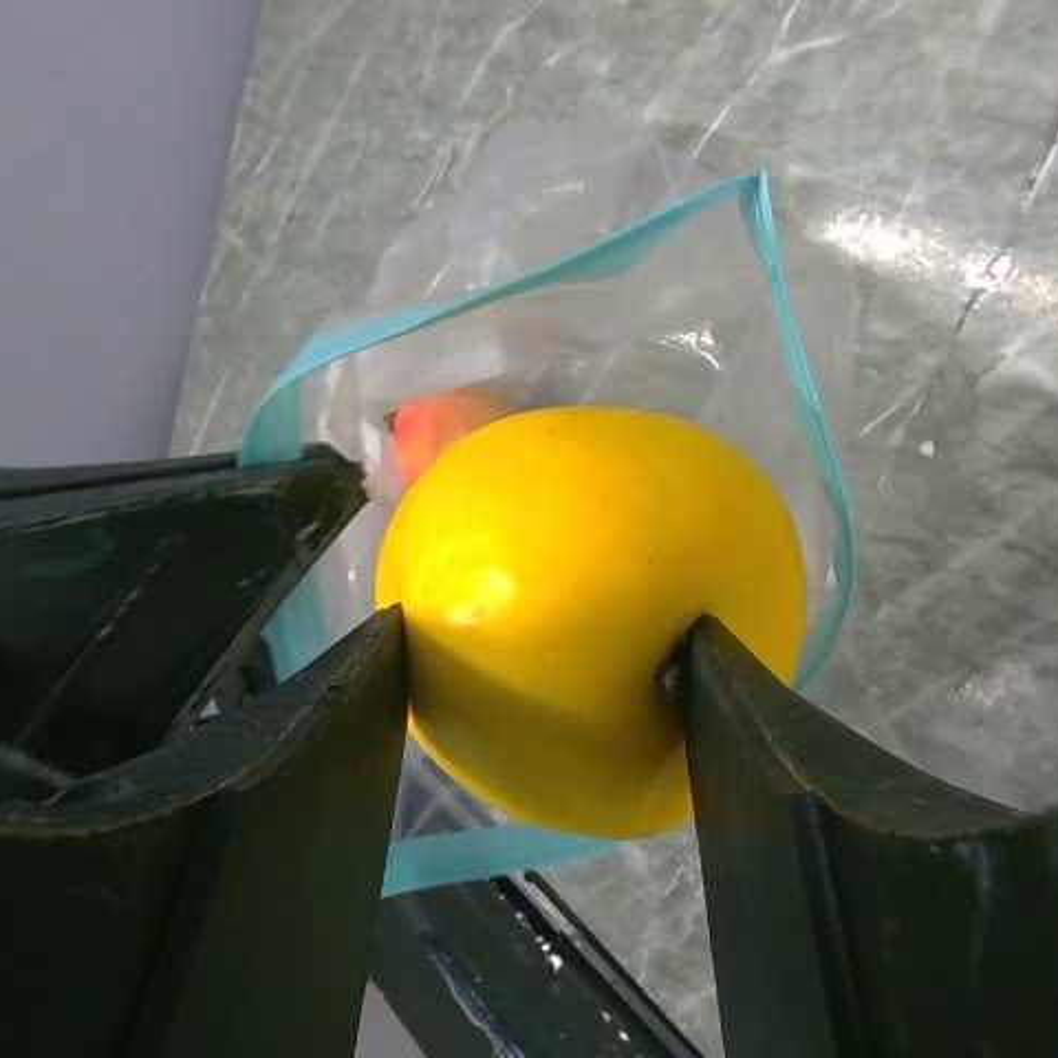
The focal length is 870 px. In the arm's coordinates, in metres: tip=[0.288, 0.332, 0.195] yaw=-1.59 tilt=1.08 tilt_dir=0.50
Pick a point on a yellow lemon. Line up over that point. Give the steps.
Yellow lemon: pixel (567, 538)
Going straight down, the gripper lands at: (545, 631)
Error right in the image ≈ 0.015 m
Error up in the image ≈ 0.016 m
Image right, in the arm's axes = (cos(yaw), sin(yaw)) = (cos(-1.59), sin(-1.59)) = (-0.019, -1.000)
Image up, in the arm's axes = (-sin(yaw), cos(yaw)) = (1.000, -0.019)
Move = error right * image right + error up * image up = 0.015 * (-0.019, -1.000) + 0.016 * (1.000, -0.019) = (0.016, -0.015) m
Goal = tip + move = (0.288, 0.332) + (0.016, -0.015) = (0.304, 0.317) m
Distance to move = sqrt(0.016^2 + (-0.015)^2) = 0.022 m
Lined up already (within 0.02 m)? 0.022 >= 0.02, so no
